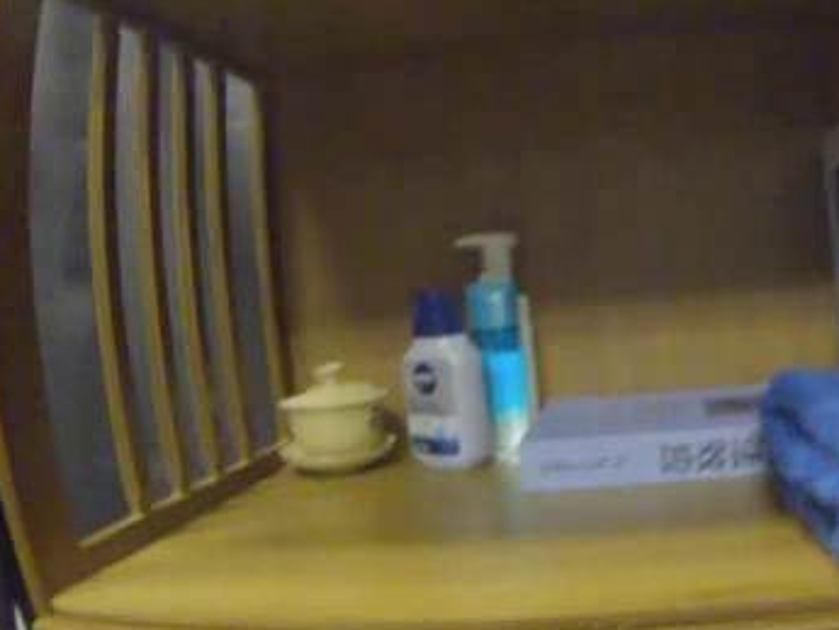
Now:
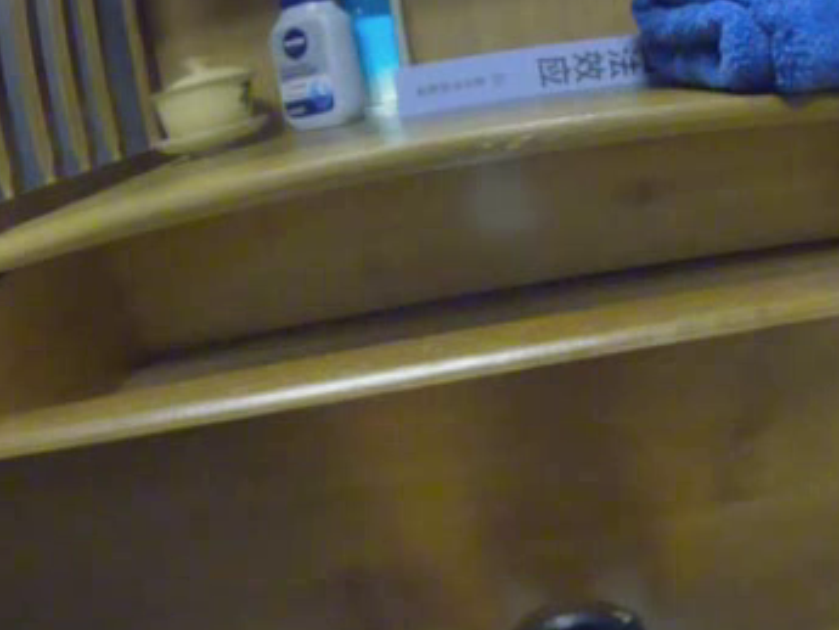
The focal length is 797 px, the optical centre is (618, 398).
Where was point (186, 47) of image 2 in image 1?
[319, 344]
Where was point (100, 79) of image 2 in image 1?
[231, 369]
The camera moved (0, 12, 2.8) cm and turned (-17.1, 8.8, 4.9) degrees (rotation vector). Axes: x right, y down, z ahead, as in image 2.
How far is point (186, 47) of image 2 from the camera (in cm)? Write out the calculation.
In image 1: (319, 344)
Lens distortion: too large to triangulate
Estimated depth ≈ 51.5 cm
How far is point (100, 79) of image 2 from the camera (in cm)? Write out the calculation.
In image 1: (231, 369)
Lens distortion: too large to triangulate
Estimated depth ≈ 43.0 cm
